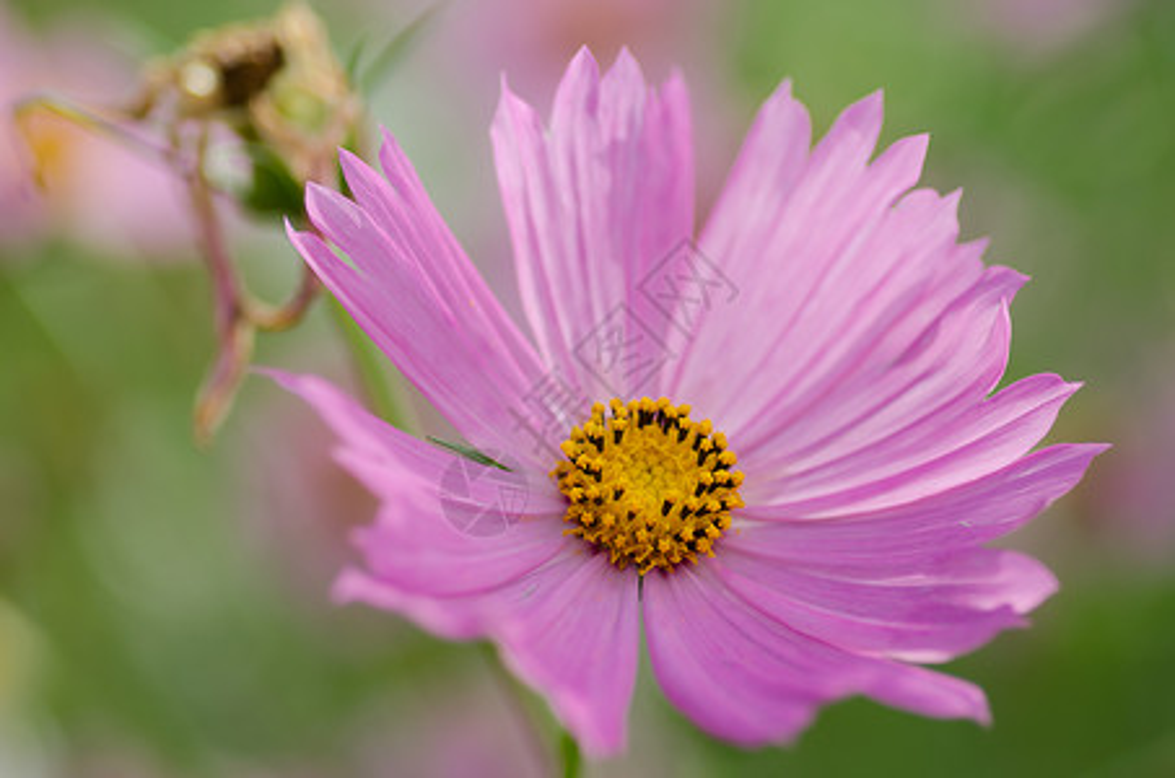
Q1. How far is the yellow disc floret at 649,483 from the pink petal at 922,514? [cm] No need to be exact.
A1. 3 cm

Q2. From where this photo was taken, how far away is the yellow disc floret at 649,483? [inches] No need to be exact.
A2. 7 in

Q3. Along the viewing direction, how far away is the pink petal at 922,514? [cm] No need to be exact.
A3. 17 cm

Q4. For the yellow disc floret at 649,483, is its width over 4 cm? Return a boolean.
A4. false

